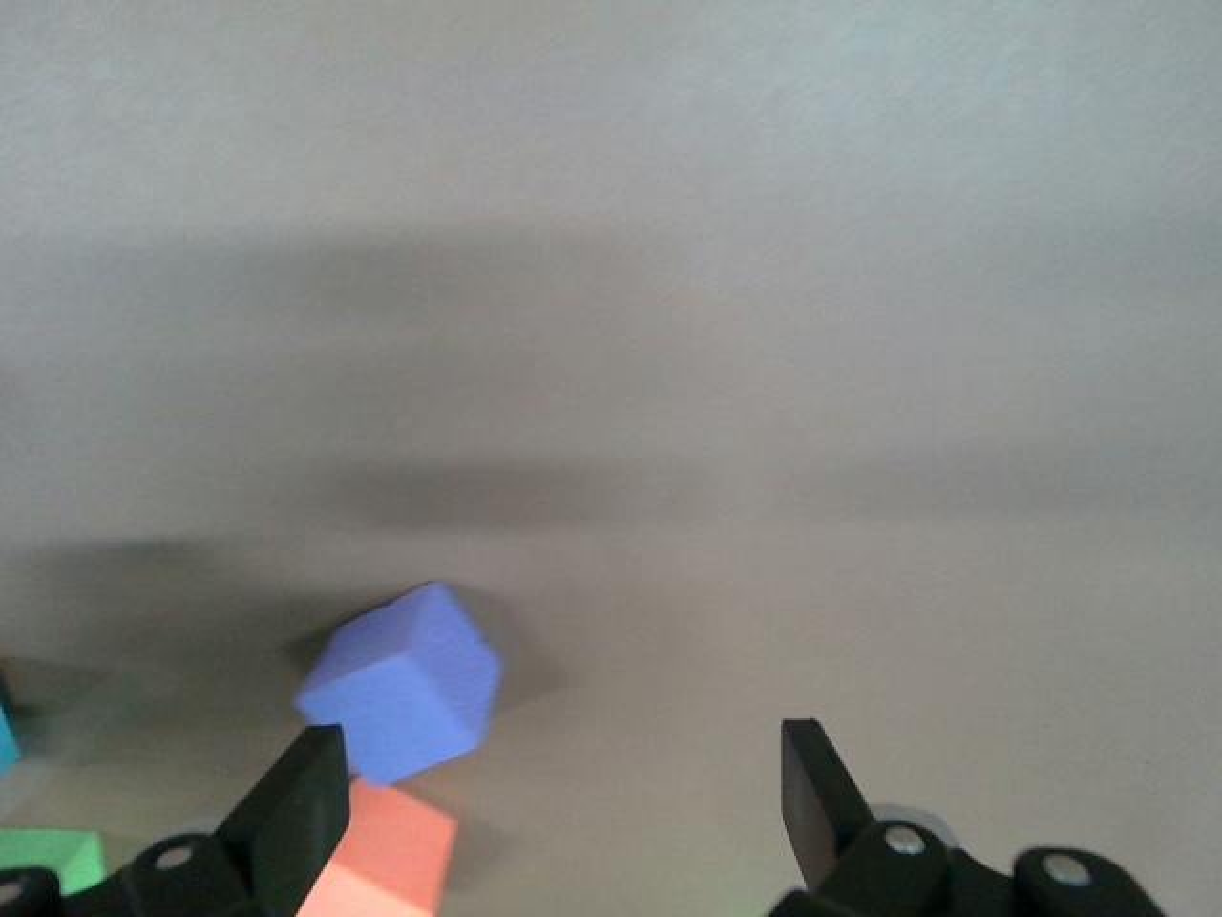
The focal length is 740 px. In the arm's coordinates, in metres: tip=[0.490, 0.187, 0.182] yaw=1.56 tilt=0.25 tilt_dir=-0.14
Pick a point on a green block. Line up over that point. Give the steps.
Green block: at (52, 849)
Where the gripper would land: (600, 447)
Error right in the image ≈ -0.313 m
Error up in the image ≈ -0.236 m
Image right, in the arm's axes = (cos(yaw), sin(yaw)) = (cos(1.56), sin(1.56)) = (0.011, 1.000)
Image up, in the arm's axes = (-sin(yaw), cos(yaw)) = (-1.000, 0.011)
Move = error right × image right + error up × image up = -0.313 × (0.011, 1.000) + (-0.236) × (-1.000, 0.011) = (0.233, -0.316) m
Goal = tip + move = (0.490, 0.187) + (0.233, -0.316) = (0.723, -0.129) m
Length of the move = √(0.233² + (-0.316)²) = 0.393 m
Lined up before the move (within 0.02 m)? 0.393 ≥ 0.02, so no
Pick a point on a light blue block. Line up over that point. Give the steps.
Light blue block: at (405, 677)
Where the gripper would land: (600, 447)
Error right in the image ≈ -0.081 m
Error up in the image ≈ -0.082 m
Image right, in the arm's axes = (cos(yaw), sin(yaw)) = (cos(1.56), sin(1.56)) = (0.011, 1.000)
Image up, in the arm's axes = (-sin(yaw), cos(yaw)) = (-1.000, 0.011)
Move = error right × image right + error up × image up = -0.081 × (0.011, 1.000) + (-0.082) × (-1.000, 0.011) = (0.081, -0.082) m
Goal = tip + move = (0.490, 0.187) + (0.081, -0.082) = (0.571, 0.105) m
Length of the move = √(0.081² + (-0.082)²) = 0.115 m
Lined up before the move (within 0.02 m)? 0.115 ≥ 0.02, so no
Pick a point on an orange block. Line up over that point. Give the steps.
Orange block: at (388, 864)
Where the gripper would land: (600, 447)
Error right in the image ≈ -0.110 m
Error up in the image ≈ -0.210 m
Image right, in the arm's axes = (cos(yaw), sin(yaw)) = (cos(1.56), sin(1.56)) = (0.011, 1.000)
Image up, in the arm's axes = (-sin(yaw), cos(yaw)) = (-1.000, 0.011)
Move = error right × image right + error up × image up = -0.110 × (0.011, 1.000) + (-0.210) × (-1.000, 0.011) = (0.209, -0.112) m
Goal = tip + move = (0.490, 0.187) + (0.209, -0.112) = (0.699, 0.075) m
Length of the move = √(0.209² + (-0.112)²) = 0.237 m
Lined up before the move (within 0.02 m)? 0.237 ≥ 0.02, so no
